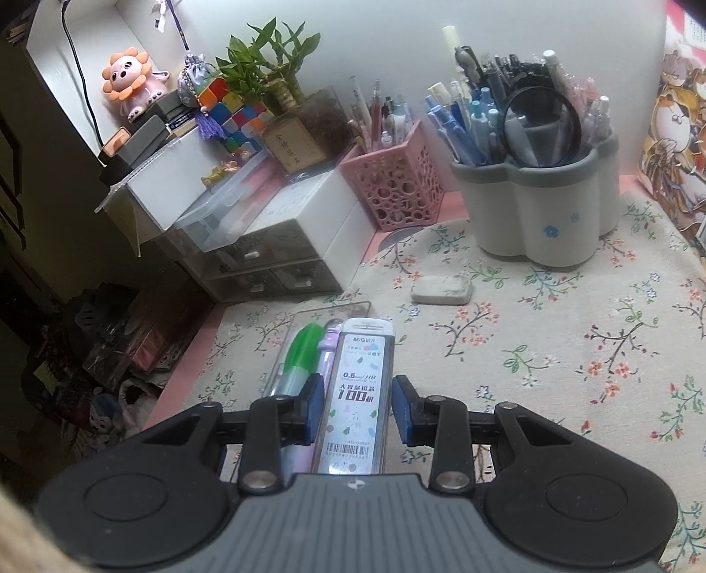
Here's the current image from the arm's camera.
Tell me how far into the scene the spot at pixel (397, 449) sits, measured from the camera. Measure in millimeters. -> 200 millimeters
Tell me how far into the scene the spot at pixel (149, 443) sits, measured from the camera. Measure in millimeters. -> 63 millimeters
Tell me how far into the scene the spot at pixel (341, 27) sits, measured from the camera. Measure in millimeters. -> 247 millimeters
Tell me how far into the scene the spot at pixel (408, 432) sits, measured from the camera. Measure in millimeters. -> 92 millimeters
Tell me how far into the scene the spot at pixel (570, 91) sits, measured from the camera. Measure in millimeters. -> 152 millimeters
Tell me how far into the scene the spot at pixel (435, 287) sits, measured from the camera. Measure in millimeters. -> 267 millimeters
